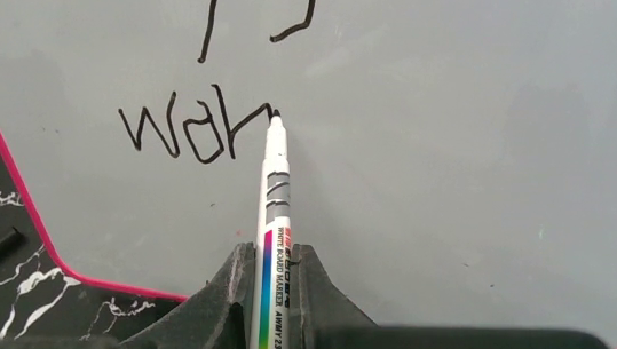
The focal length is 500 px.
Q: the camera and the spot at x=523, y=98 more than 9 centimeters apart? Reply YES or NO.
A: YES
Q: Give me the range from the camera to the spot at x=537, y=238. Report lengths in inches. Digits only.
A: 8.8
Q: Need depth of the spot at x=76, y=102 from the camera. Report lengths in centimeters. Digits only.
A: 24.8
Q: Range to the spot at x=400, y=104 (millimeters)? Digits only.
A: 204
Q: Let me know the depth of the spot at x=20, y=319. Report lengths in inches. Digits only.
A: 13.6
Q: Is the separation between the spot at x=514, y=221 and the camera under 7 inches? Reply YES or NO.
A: NO
